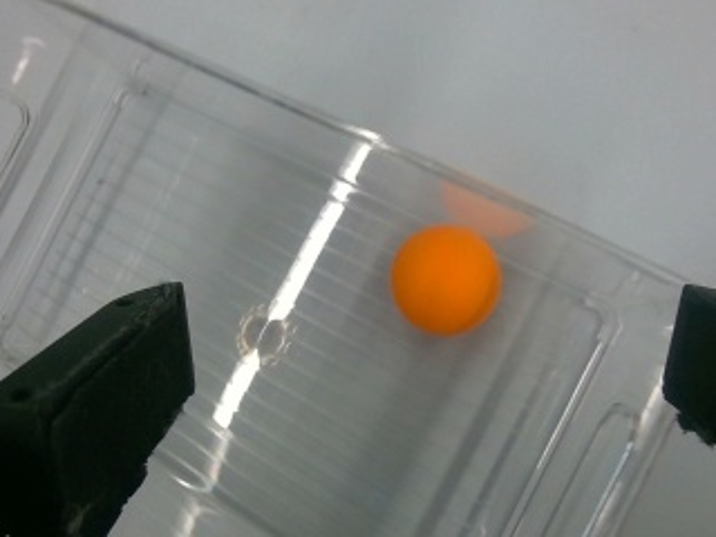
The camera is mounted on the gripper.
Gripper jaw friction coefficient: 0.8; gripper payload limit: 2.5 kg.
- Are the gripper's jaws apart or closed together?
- The gripper's jaws are apart.
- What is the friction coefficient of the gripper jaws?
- The friction coefficient of the gripper jaws is 0.8.
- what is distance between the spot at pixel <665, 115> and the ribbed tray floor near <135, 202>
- The real-world distance between the spot at pixel <665, 115> and the ribbed tray floor near <135, 202> is approximately 24.6 cm.
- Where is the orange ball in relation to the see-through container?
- The orange ball is inside the see-through container.
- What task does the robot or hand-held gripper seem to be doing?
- It seems to be either picking up a ball or placing one in a container.
